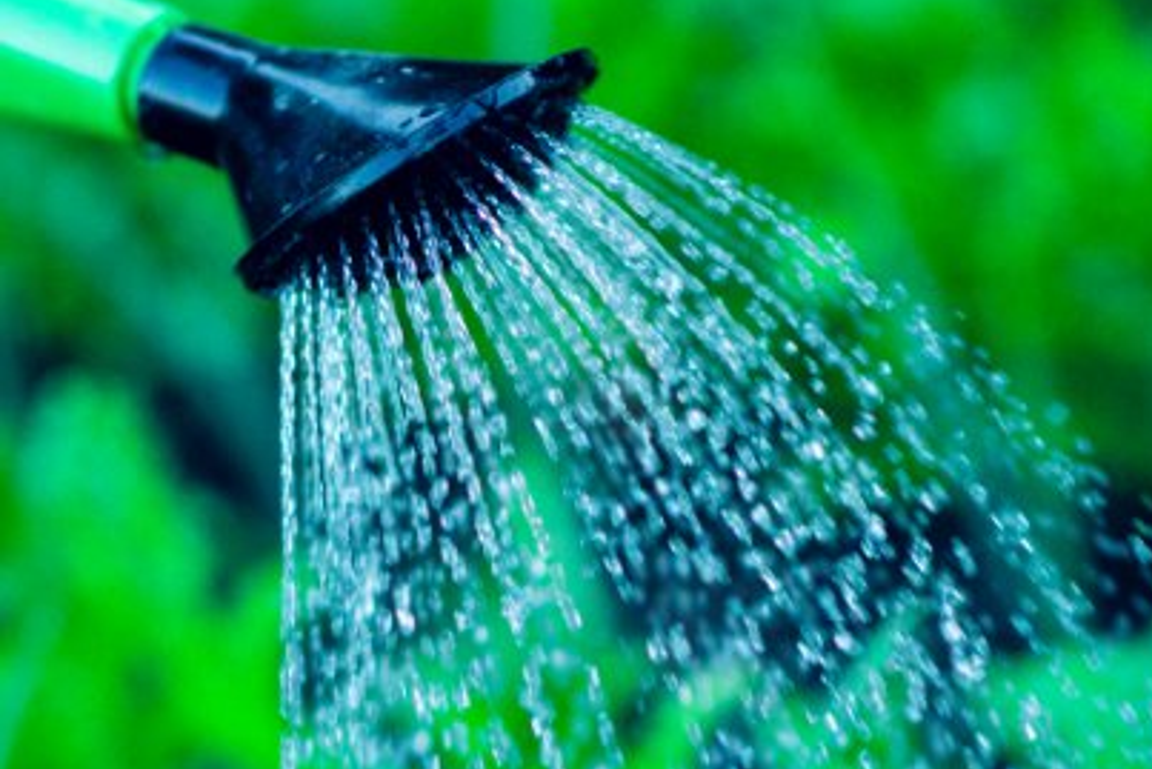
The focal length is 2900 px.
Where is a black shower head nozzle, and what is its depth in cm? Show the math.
Location: (338, 130)
Edges: (144, 135), (567, 118)
Span in the image = sqrt((567 - 144)**2 + (135 - 118)**2) = 423 px
Real span ~ 9.5 cm
Distance = focal length * real span / span in the image = 2900 * 9.5 / 423 = 65.1 cm
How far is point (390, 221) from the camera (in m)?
0.654
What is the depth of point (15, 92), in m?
0.692
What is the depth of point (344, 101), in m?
0.650
